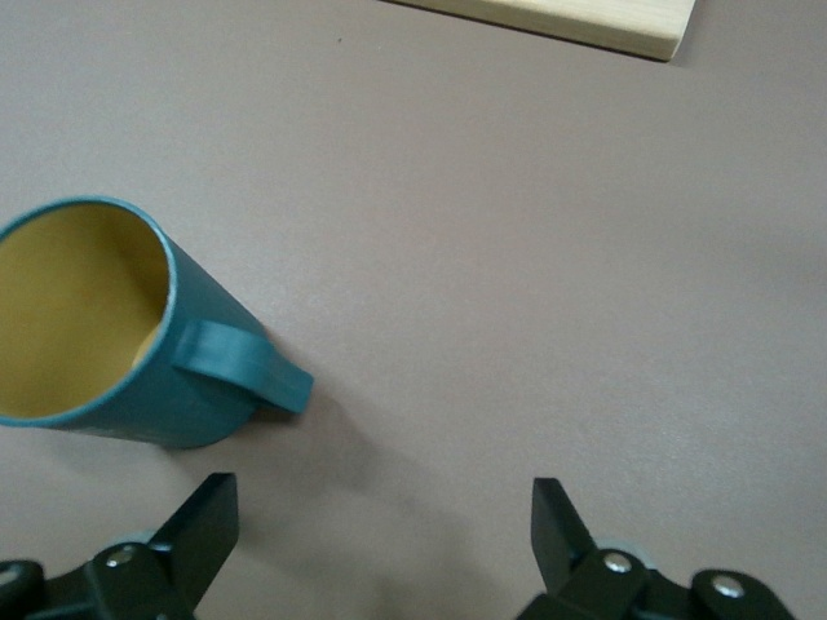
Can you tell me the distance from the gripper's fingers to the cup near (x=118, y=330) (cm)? 15
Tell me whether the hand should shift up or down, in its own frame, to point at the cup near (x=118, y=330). up
